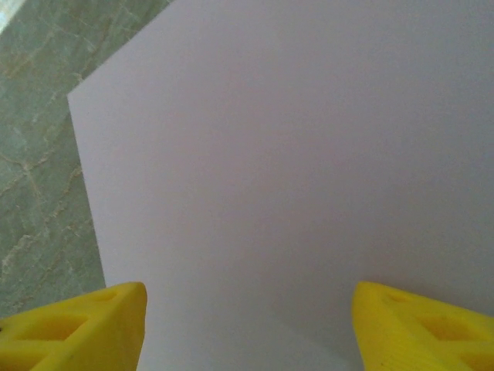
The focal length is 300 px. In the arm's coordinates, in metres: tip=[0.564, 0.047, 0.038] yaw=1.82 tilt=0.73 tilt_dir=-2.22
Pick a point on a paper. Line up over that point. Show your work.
Paper: pixel (282, 152)
Spot straight below the gripper: (270, 287)
Gap right in the picture ≈ 0.006 m
Gap up in the picture ≈ 0.047 m
Picture right, in the arm's axes = (cos(yaw), sin(yaw)) = (cos(1.82), sin(1.82)) = (-0.247, 0.969)
Picture up, in the arm's axes = (-sin(yaw), cos(yaw)) = (-0.969, -0.247)
Move = gap right × picture right + gap up × picture up = 0.006 × (-0.247, 0.969) + 0.047 × (-0.969, -0.247) = (-0.047, -0.006) m
Target = tip + move = (0.564, 0.047) + (-0.047, -0.006) = (0.517, 0.041) m
Distance to move = √((-0.047)² + (-0.006)²) = 0.047 m
Lined up to begin with (within 0.02 m)? 0.047 ≥ 0.02, so no
